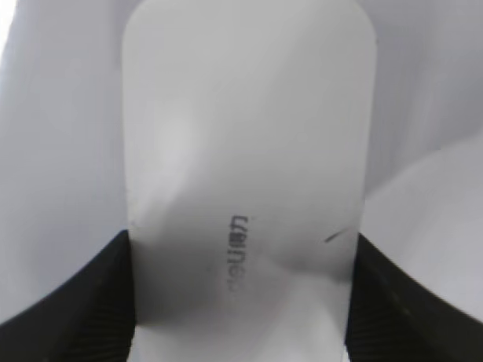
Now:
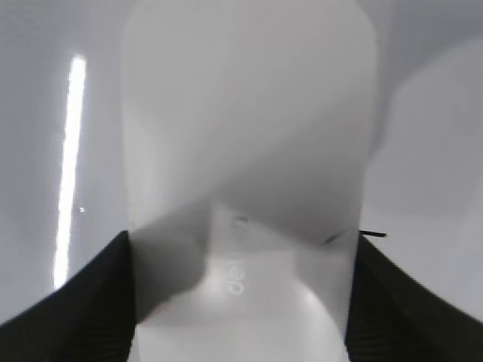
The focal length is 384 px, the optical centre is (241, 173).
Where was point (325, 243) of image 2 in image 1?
moved
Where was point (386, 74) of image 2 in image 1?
out of view
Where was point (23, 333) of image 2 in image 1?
on the gripper
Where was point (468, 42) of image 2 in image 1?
out of view
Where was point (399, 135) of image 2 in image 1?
out of view
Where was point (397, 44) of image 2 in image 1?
out of view
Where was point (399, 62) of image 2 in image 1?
out of view
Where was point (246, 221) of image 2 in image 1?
moved
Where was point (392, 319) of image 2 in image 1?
on the gripper
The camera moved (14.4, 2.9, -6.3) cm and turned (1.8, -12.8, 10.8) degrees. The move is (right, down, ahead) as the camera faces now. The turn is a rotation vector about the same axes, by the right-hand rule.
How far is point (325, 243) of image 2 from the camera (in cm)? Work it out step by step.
Same point in image 1: it moved, so can't triangulate
Estimated depth ≈ 9.8 cm
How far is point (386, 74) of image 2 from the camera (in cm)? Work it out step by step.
Same point in image 1: out of view, so can't triangulate
Estimated depth ≈ 17.0 cm
